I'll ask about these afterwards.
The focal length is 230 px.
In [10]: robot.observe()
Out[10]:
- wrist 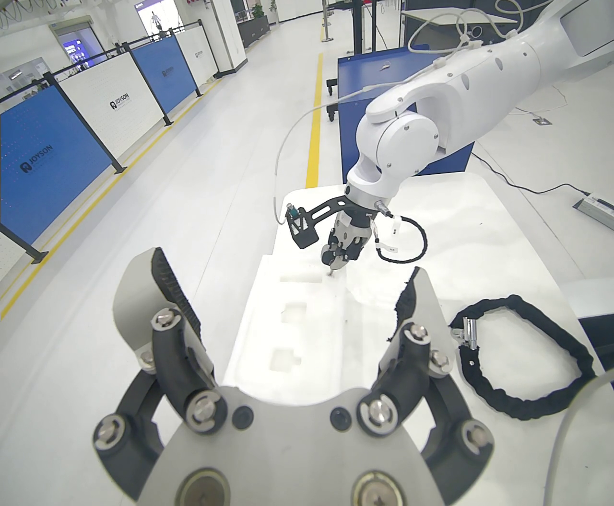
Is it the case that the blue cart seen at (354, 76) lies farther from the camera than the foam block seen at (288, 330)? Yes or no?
Yes

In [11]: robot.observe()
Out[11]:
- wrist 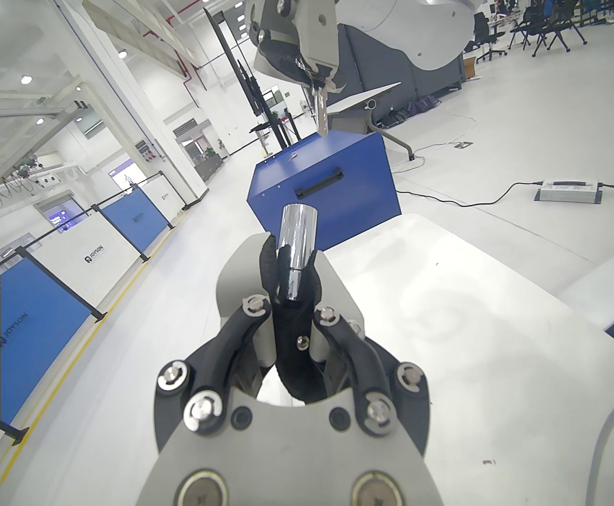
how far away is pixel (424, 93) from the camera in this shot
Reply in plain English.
11.4 ft or so.

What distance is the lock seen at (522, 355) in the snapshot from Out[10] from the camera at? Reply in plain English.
Looks like 1.1 ft.

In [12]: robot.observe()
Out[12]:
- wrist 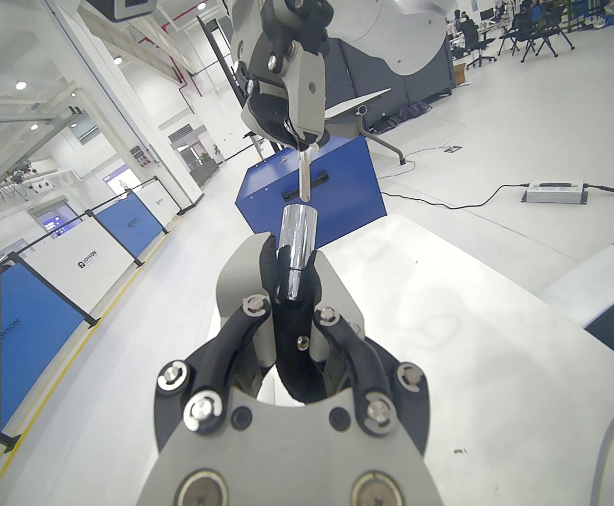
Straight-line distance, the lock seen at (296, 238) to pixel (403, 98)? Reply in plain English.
That's roughly 15.1 ft.

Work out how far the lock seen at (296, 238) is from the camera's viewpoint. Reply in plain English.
Close to 0.4 ft.

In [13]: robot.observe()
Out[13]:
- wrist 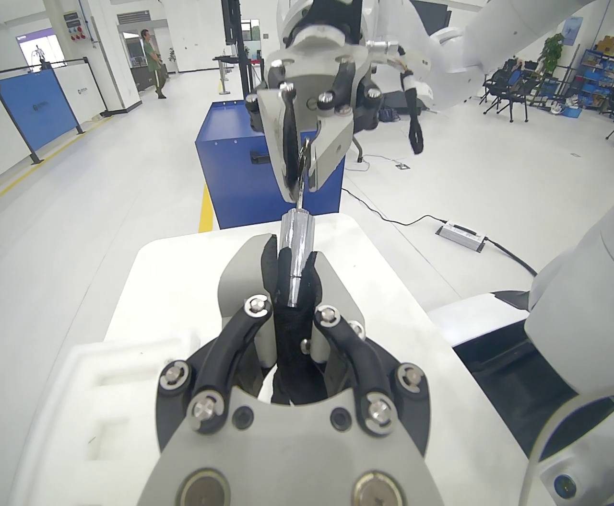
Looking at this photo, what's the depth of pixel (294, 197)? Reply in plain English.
That's 0.4 ft.

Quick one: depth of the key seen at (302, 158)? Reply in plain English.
Looks like 0.4 ft.

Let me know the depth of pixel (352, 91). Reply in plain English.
That's 0.5 ft.

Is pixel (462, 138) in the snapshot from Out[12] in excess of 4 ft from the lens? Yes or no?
Yes

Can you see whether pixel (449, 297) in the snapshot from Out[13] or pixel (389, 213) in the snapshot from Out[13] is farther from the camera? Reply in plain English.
Pixel (389, 213) in the snapshot from Out[13] is farther.

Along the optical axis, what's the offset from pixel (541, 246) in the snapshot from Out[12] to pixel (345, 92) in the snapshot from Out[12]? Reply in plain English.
7.4 ft more distance.

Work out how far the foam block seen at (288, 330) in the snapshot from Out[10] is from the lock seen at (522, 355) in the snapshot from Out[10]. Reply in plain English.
roughly 1.3 ft

